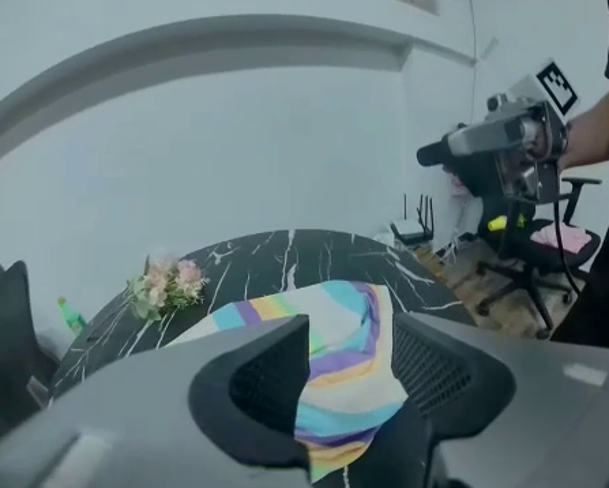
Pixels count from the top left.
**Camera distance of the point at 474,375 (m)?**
The distance between the lens and the point at 474,375 is 0.043 m.

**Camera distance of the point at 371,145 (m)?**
The distance between the lens and the point at 371,145 is 0.965 m.

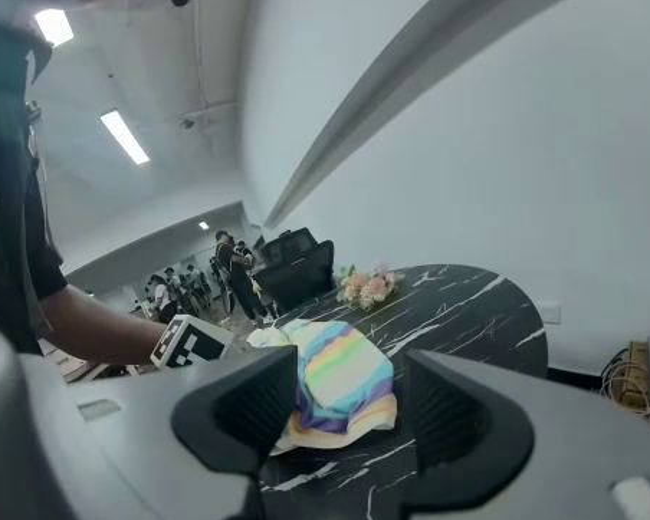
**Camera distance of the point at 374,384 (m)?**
The distance between the lens and the point at 374,384 is 0.274 m.

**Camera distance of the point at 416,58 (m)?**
The distance between the lens and the point at 416,58 is 0.579 m.

